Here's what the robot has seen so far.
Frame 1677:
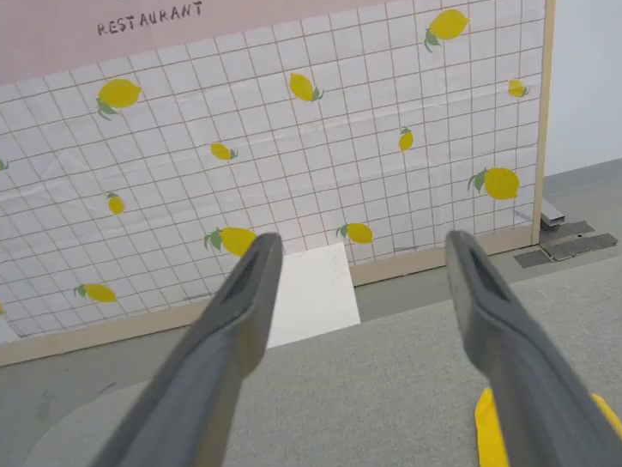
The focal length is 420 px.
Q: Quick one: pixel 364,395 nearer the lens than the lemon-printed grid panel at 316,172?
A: yes
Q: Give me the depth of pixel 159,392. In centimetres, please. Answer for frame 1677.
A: 6.8 centimetres
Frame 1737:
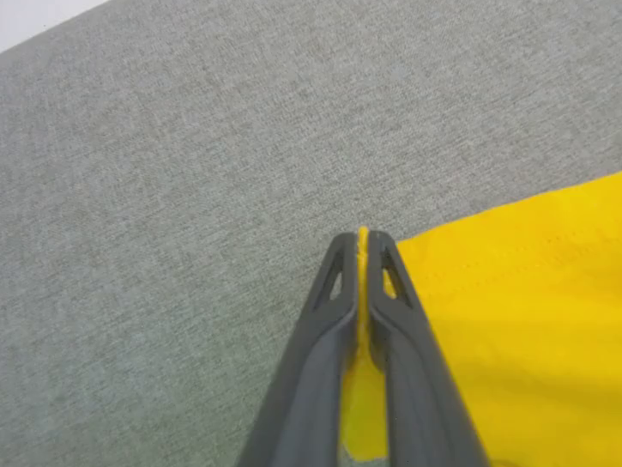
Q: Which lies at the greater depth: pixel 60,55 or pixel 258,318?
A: pixel 60,55
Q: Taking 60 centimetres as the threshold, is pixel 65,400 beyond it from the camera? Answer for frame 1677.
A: yes
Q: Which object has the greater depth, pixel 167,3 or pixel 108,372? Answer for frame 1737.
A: pixel 167,3
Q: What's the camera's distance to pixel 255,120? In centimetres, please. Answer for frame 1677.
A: 78.3 centimetres
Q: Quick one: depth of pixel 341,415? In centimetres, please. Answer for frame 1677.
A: 36.7 centimetres
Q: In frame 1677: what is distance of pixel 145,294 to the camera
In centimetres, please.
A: 99.6 centimetres
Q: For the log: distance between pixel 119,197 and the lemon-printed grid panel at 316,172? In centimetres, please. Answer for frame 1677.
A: 39.0 centimetres
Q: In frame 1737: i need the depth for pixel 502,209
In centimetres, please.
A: 12.2 centimetres
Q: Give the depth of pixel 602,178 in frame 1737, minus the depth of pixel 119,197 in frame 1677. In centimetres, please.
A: -73.0 centimetres
